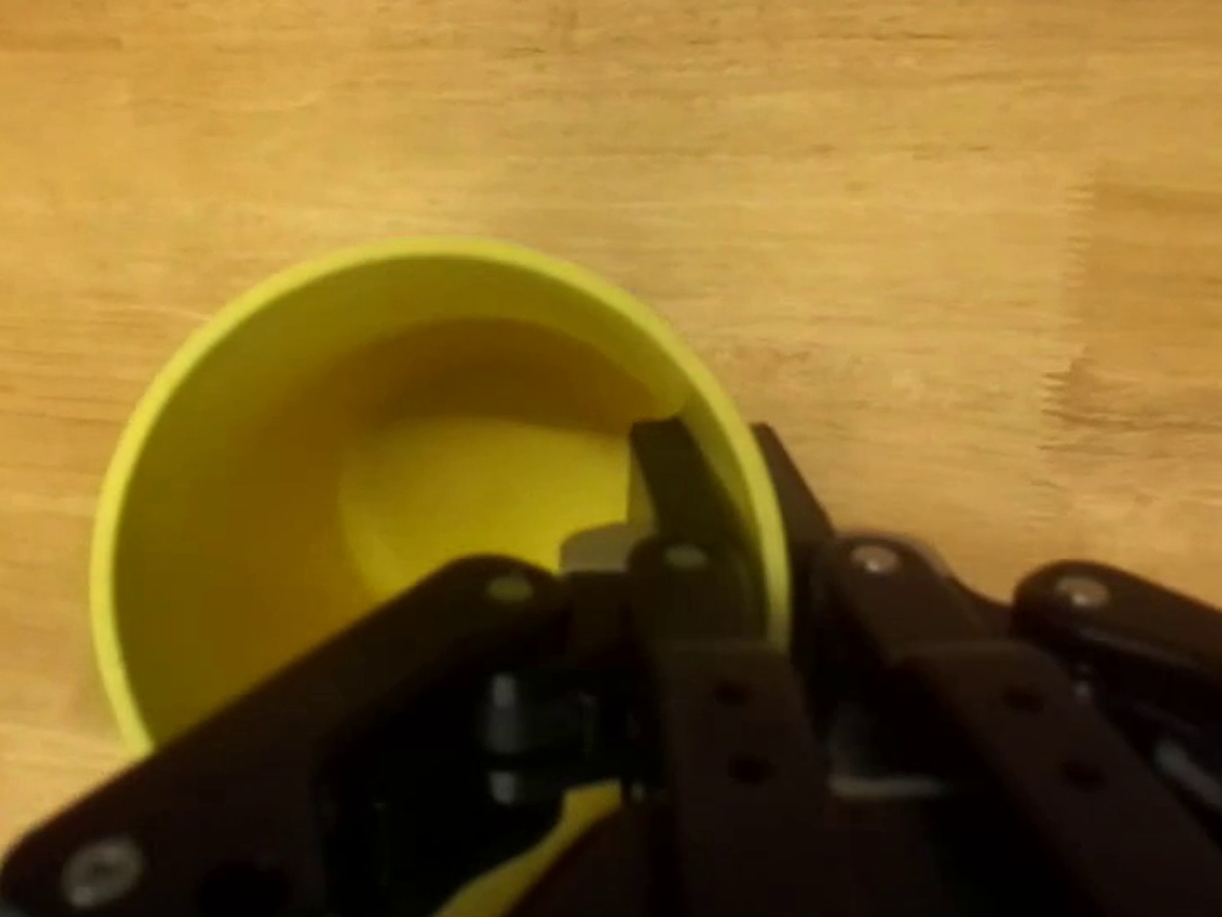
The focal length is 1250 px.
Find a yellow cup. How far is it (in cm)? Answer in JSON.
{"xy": [231, 542], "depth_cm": 18.2}
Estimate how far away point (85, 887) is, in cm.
8.3
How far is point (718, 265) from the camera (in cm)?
34.3
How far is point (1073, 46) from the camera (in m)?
0.31
